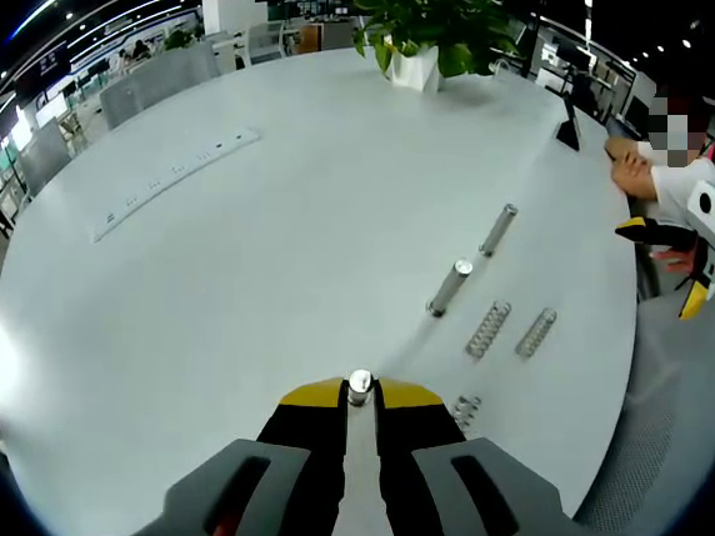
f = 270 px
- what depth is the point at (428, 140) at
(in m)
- 0.355 m
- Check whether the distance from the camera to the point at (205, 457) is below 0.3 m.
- yes
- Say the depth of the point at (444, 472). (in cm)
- 5.1 cm
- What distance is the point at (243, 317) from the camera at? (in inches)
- 7.4 in
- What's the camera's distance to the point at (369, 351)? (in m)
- 0.179 m
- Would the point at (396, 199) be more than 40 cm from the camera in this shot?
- no
